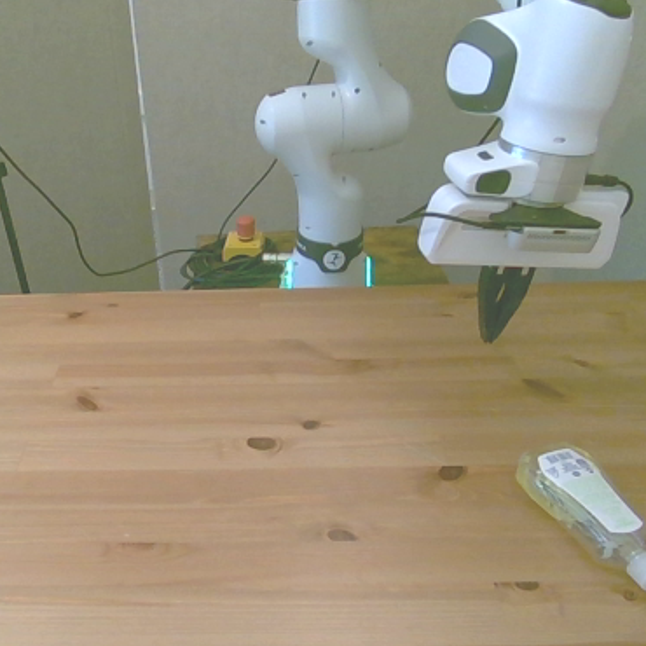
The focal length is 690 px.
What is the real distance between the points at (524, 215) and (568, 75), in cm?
13.7
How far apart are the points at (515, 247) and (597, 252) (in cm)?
8.8
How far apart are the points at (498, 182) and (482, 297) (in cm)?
14.8
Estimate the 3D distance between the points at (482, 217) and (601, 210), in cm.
11.7
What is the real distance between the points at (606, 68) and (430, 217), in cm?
19.1
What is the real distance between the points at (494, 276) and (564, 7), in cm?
25.5
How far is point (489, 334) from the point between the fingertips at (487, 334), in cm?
1.4
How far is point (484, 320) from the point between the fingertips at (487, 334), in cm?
2.6
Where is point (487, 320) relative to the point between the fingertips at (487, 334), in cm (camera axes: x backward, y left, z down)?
2.3, 0.9, -1.5
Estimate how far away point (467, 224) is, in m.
0.686
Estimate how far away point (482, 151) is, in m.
0.680
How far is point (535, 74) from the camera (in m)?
0.613
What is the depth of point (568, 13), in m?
0.583
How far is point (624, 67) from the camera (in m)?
0.600
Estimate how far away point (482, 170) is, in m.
0.646
